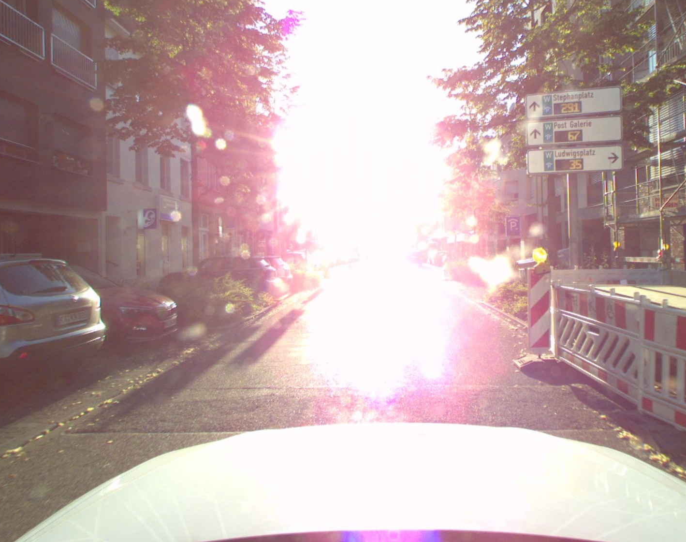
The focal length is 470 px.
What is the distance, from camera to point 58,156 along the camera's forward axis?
17.4m

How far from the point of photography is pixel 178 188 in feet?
78.9

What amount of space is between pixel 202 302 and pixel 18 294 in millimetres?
5387

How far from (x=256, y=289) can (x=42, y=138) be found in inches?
308

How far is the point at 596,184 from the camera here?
2075 cm

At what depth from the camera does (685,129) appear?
36.9ft

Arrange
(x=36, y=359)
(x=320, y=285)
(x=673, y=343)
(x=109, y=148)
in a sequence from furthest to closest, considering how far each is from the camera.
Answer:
1. (x=320, y=285)
2. (x=109, y=148)
3. (x=36, y=359)
4. (x=673, y=343)

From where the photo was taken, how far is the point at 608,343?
457 cm

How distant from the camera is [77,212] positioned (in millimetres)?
16458

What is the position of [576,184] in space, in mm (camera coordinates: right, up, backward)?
(12799, 4650, -24470)

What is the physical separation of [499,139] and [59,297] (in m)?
12.0

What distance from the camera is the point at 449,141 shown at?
12.4 metres

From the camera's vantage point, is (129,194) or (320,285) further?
(320,285)

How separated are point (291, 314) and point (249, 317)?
1.07m

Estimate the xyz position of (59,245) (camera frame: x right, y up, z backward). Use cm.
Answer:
(-910, 87, -1599)

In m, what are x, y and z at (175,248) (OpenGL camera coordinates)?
(-8.07, 1.15, -23.59)

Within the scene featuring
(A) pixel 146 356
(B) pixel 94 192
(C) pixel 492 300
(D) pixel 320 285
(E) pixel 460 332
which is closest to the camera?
(A) pixel 146 356

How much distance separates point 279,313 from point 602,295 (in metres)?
8.77

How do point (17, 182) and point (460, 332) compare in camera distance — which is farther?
point (17, 182)

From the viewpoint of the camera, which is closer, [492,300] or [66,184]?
[492,300]

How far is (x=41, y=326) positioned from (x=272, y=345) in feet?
11.4

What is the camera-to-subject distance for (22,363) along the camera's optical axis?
5.13 m

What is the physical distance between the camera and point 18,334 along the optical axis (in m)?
5.11
